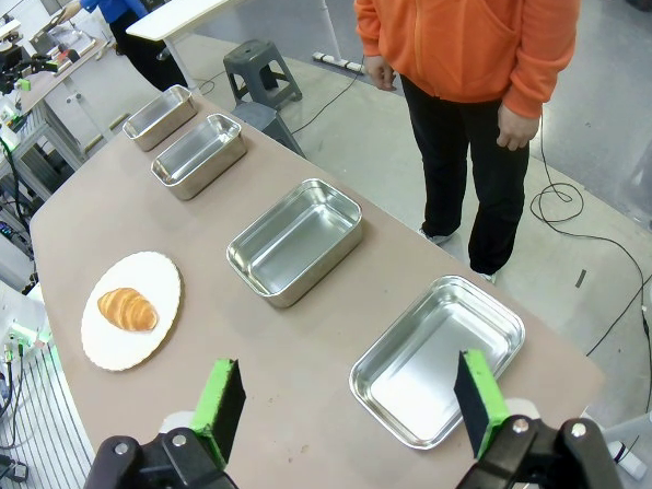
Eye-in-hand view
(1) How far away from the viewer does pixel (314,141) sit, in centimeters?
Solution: Approximately 211.2 centimeters.
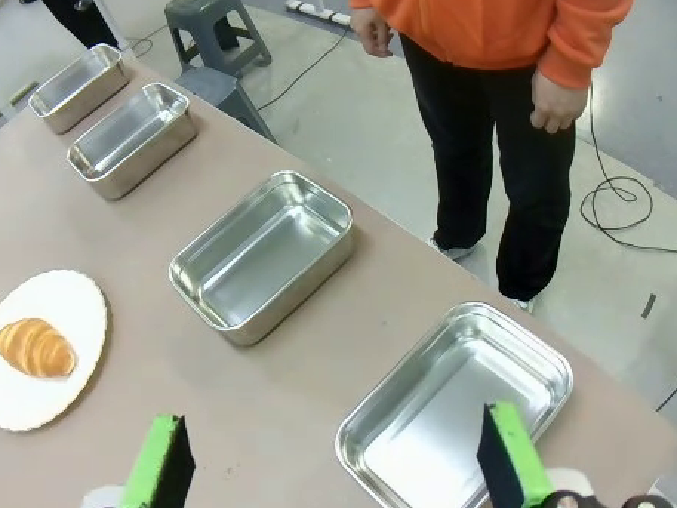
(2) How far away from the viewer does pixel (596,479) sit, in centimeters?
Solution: Approximately 39.3 centimeters.
